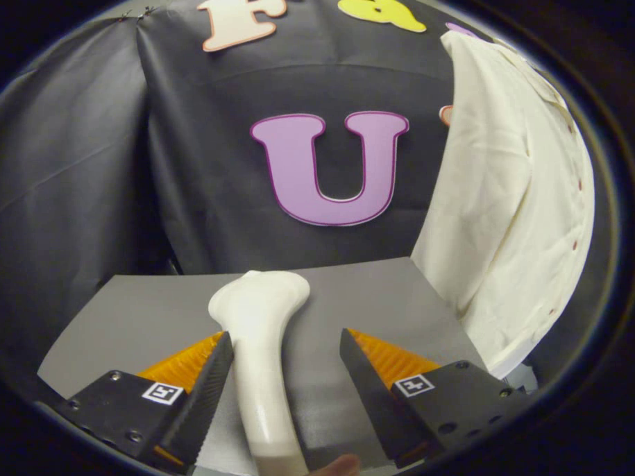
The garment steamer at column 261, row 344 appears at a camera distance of 14.1 cm.
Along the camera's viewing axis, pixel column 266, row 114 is 38.9 cm out.
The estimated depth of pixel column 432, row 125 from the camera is 40.5 cm.
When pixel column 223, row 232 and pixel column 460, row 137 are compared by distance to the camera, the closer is pixel column 460, row 137.
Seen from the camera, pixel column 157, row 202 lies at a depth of 37.9 cm.
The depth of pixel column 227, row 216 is 47.9 cm.
